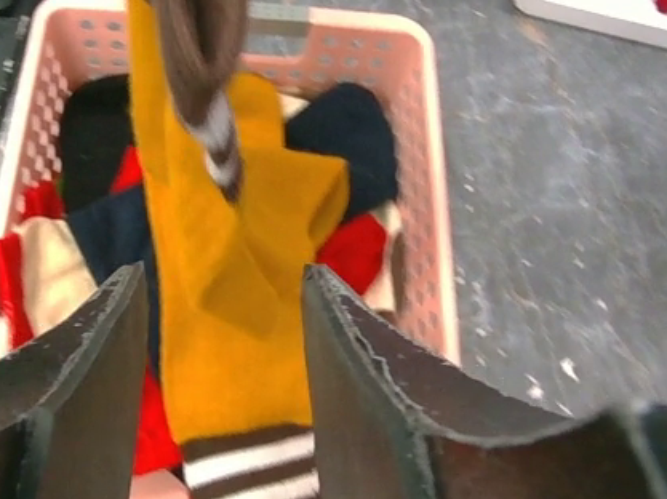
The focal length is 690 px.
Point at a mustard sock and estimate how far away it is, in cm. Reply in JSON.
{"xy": [232, 250], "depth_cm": 34.8}
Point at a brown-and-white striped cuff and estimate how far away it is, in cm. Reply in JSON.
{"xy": [251, 477], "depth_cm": 33.0}
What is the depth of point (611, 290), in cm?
40.7
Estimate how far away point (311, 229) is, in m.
0.359
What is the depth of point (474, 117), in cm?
45.0
